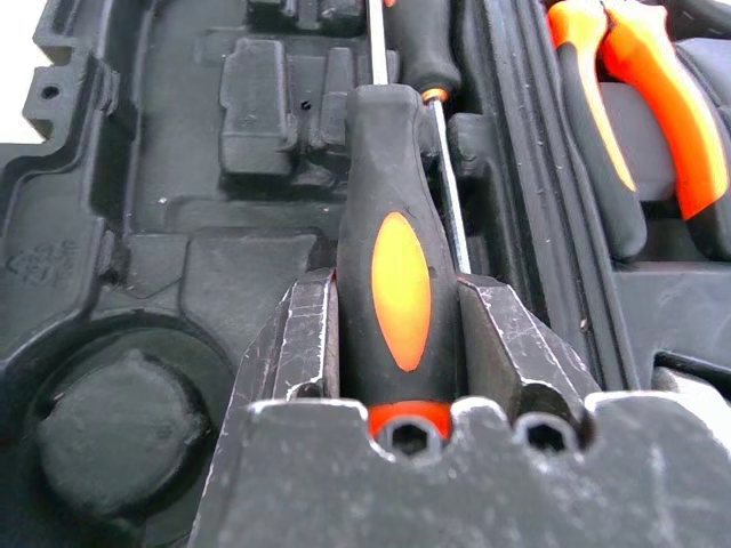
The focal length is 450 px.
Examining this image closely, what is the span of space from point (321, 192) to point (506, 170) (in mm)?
55

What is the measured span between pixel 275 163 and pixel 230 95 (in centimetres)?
2.6

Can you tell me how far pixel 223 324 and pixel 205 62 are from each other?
10.4cm

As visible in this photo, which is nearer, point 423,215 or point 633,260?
point 423,215

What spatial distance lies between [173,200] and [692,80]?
17.3cm

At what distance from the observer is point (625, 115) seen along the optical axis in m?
0.152

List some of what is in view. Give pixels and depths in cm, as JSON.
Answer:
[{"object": "screwdriver", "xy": [400, 287], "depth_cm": 8.2}]

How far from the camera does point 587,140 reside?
13.6 cm

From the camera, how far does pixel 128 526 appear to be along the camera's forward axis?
0.094 m

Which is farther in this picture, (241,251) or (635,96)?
(635,96)

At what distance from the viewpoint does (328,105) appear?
0.445 ft

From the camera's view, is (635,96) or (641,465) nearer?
(641,465)

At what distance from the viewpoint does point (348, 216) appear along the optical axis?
0.094 meters

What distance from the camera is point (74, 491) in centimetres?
9.3

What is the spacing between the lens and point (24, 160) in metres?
0.115

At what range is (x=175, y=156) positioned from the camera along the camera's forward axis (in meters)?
0.143

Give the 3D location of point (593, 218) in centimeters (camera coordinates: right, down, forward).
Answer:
(6.3, -1.4, 12.2)

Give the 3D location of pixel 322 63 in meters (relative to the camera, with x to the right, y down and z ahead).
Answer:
(-0.013, -0.070, 0.154)
